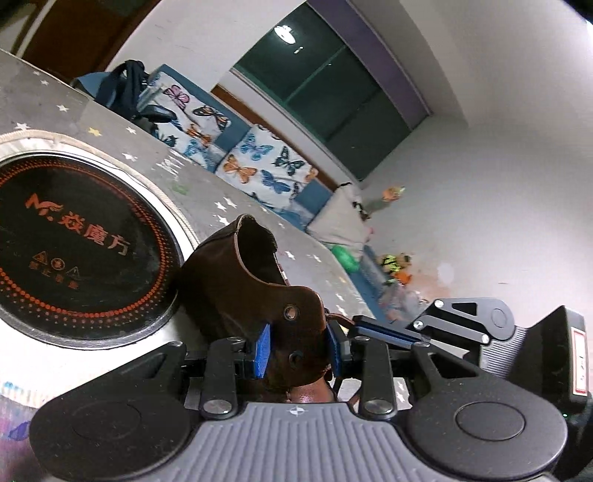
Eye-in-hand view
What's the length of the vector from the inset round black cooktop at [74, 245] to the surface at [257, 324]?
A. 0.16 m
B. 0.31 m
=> A.
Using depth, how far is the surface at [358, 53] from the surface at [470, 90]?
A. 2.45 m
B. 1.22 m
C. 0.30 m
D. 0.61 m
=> B.
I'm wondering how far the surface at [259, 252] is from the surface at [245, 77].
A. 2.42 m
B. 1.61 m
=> A.
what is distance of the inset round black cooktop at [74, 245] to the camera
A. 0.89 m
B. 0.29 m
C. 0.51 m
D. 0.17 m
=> D.
